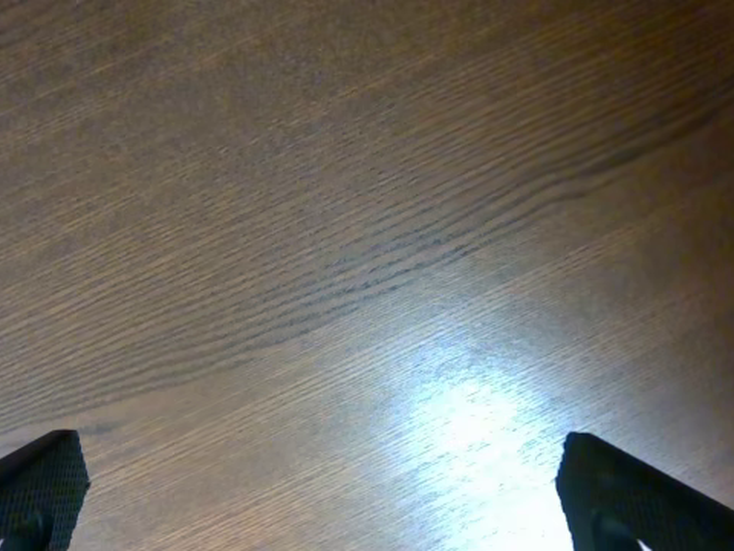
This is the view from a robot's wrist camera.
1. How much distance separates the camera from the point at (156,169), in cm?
The depth is 21.3 cm.
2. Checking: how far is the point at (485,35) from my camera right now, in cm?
That's 23.5 cm.
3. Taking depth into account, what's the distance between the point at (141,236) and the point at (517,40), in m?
Around 0.197 m.
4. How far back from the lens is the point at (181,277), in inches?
Approximately 8.9 in.
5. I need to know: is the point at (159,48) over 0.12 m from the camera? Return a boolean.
true
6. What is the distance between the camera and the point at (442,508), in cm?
I'd say 29.1 cm.
